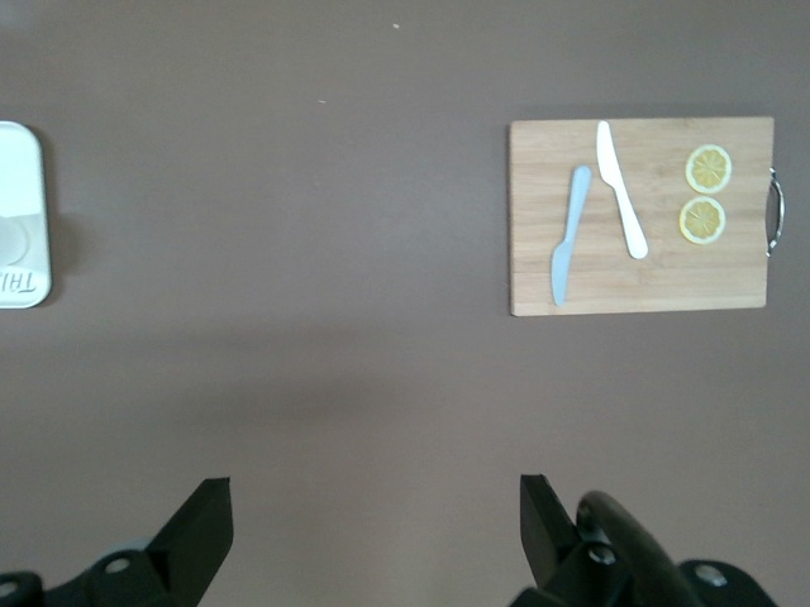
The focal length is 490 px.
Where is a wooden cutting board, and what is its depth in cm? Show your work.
Location: (681, 275)
Edges: (510, 218), (764, 214)
Size in the image = √((764 - 510)² + (218 - 214)²) = 254 px
Actual size ≈ 33.1 cm
Depth = focal length · actual size / size in the image = 490 · 33.1 / 254 = 63.9 cm
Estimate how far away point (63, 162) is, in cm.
58.9
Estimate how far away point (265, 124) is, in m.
0.59
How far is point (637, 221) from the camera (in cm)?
61.1
